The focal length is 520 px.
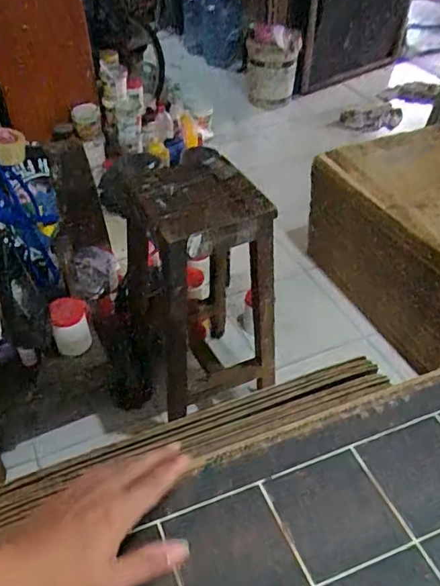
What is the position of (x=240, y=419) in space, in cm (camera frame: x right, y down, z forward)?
(3.0, 18.1, 73.3)

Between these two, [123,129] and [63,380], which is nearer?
[63,380]

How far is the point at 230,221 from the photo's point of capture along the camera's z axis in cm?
122.7

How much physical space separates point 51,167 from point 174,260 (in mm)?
363

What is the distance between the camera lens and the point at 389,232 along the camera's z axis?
5.894 feet

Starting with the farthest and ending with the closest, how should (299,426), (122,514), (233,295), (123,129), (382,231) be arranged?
(123,129), (233,295), (382,231), (299,426), (122,514)

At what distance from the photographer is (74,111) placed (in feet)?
7.498

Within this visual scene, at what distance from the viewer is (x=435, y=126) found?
2.169 metres

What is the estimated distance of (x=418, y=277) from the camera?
179.5 cm

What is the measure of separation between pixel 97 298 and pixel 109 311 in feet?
0.221

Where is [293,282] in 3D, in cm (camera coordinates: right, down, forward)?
(29.6, -4.1, 213.3)

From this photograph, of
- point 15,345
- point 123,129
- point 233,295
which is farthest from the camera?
point 123,129

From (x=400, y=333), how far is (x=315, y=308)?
13.59 inches

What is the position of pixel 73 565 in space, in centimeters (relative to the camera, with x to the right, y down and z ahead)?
(-11.2, 20.8, 37.8)

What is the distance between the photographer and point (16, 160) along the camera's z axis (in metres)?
1.193

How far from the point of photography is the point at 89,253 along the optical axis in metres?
1.671

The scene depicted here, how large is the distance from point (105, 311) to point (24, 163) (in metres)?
0.724

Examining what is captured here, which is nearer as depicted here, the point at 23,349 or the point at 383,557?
the point at 383,557

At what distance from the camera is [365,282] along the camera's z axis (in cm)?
196.9

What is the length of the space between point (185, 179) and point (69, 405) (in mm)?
777

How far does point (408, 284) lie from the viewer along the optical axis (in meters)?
1.832

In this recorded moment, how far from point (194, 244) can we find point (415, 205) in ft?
2.900

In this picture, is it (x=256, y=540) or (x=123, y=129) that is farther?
(x=123, y=129)
